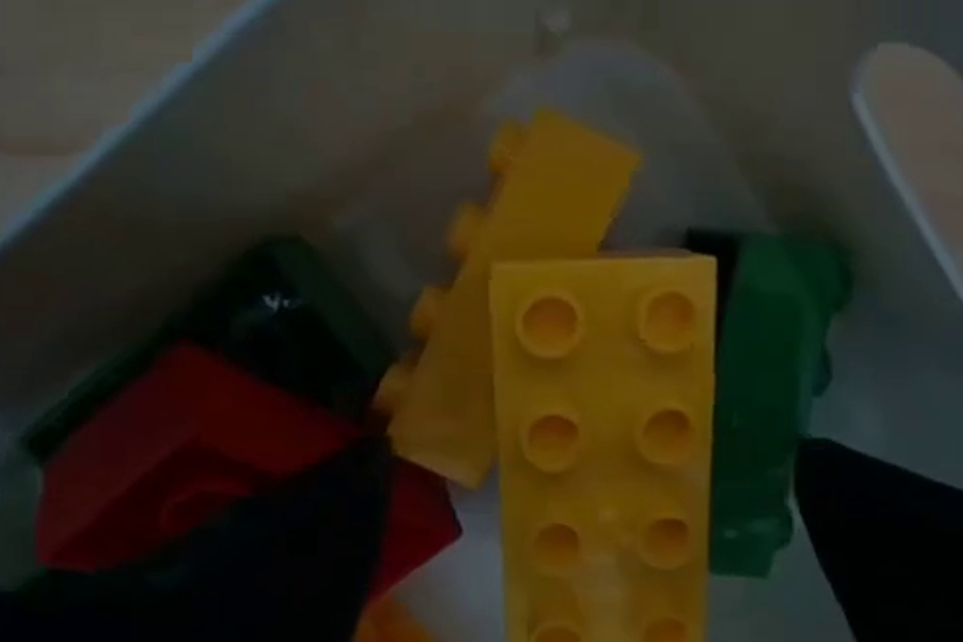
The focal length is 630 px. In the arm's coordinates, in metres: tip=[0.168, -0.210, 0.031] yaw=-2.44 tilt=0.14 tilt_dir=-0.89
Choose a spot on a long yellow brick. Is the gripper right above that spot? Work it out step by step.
Long yellow brick: at (606, 458)
Spot straight below the gripper: (603, 461)
Error right in the image ≈ -0.002 m
Error up in the image ≈ 0.007 m
Image right, in the arm's axes = (cos(yaw), sin(yaw)) = (cos(-2.44), sin(-2.44)) = (-0.764, -0.645)
Image up, in the arm's axes = (-sin(yaw), cos(yaw)) = (0.645, -0.764)
Move = error right · image right + error up · image up = -0.002 · (-0.764, -0.645) + 0.007 · (0.645, -0.764) = (0.006, -0.004) m
New position = tip + move = (0.168, -0.210) + (0.006, -0.004) = (0.174, -0.214) m
Length of the move = √(0.006² + (-0.004)²) = 0.007 m
Lined up (within 0.02 m)? 0.007 < 0.02, so yes
